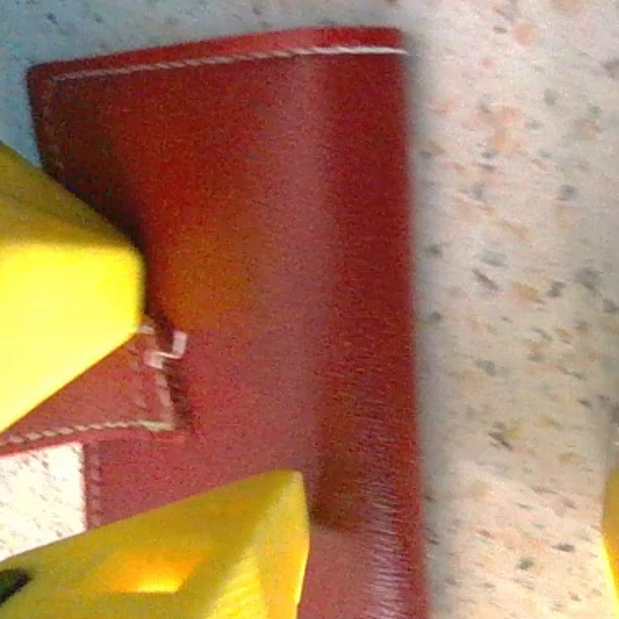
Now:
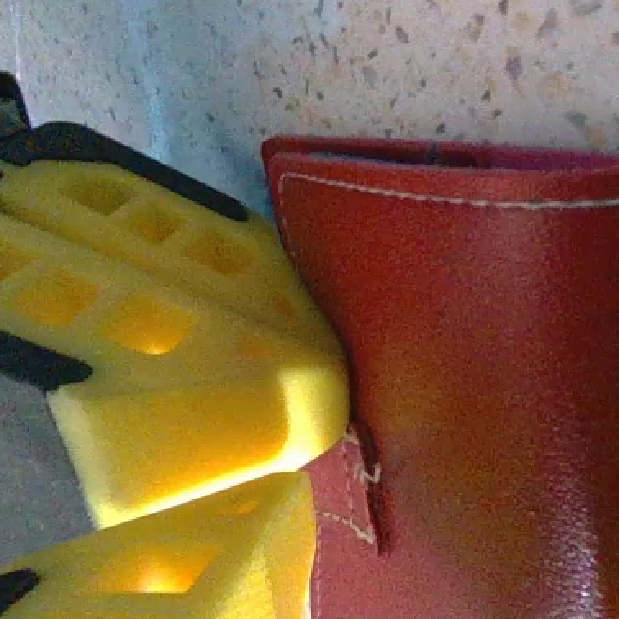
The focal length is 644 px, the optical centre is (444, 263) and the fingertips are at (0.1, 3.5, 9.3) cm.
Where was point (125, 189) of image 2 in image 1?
out of view
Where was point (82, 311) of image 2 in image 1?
out of view
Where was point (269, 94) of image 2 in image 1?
[40, 18]
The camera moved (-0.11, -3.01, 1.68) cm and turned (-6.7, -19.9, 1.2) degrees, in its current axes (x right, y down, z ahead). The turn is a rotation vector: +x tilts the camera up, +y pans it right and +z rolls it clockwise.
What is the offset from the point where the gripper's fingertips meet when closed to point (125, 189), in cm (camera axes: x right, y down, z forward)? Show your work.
In image 1: out of view, so can't triangulate
Depth: about 11.1 cm
Right of the camera = (x - centre x) * depth / focal length = (125 - 444) * 11.1 / 644 = -5.5 cm
Down from the camera = (y - centre y) * depth / focal length = (189 - 263) * 11.1 / 644 = -1.3 cm
From the fingertips = (right, down, depth) - fingertips = (-5.5, -1.3, 11.1) - (0.1, 3.5, 9.3) = (-5.6, -4.8, 1.8) cm
Between the fingers? no
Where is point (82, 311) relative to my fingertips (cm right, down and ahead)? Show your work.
In image 1: out of view, so can't triangulate
Depth: about 8.7 cm
Right of the camera = (x - centre x) * depth / focal length = (82 - 444) * 8.7 / 644 = -4.9 cm
Down from the camera = (y - centre y) * depth / focal length = (311 - 263) * 8.7 / 644 = 0.6 cm
From the fingertips = (right, down, depth) - fingertips = (-4.9, 0.6, 8.7) - (0.1, 3.5, 9.3) = (-5.0, -2.9, -0.6) cm
Between the fingers? no
